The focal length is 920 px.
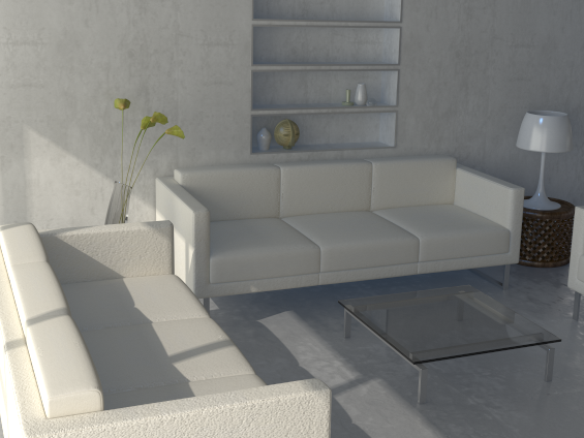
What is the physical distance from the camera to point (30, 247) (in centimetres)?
353

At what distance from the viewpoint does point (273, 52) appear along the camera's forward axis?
5.39 m

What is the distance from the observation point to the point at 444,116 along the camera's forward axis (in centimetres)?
567

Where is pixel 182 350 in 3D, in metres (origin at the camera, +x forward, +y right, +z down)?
(3.29, -0.39, 0.47)

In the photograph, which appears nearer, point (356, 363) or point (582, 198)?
point (356, 363)

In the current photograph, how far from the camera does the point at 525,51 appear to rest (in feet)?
18.9

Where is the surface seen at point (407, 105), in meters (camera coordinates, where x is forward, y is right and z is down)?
(5.55, 0.71, -0.69)

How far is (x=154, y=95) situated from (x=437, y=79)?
5.73 ft

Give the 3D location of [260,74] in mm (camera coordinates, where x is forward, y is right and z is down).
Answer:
(5404, -181, -849)

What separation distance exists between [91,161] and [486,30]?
252cm

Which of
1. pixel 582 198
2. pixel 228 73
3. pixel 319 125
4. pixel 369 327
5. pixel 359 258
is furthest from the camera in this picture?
pixel 582 198

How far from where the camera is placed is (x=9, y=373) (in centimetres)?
261

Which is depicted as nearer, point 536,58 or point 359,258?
point 359,258

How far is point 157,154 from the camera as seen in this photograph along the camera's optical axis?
16.7 ft

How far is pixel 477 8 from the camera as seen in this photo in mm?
5558

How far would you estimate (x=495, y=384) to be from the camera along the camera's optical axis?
393 centimetres

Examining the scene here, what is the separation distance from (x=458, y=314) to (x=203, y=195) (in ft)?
5.15

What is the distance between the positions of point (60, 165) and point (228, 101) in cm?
97

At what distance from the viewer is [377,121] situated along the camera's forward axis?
5.75 metres

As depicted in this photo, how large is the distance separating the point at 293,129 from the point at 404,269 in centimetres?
112

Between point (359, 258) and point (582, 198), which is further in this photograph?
point (582, 198)

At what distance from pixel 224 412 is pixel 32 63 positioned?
2895 mm

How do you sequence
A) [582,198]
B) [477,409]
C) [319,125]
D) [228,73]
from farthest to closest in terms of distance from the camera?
[582,198] > [319,125] > [228,73] > [477,409]
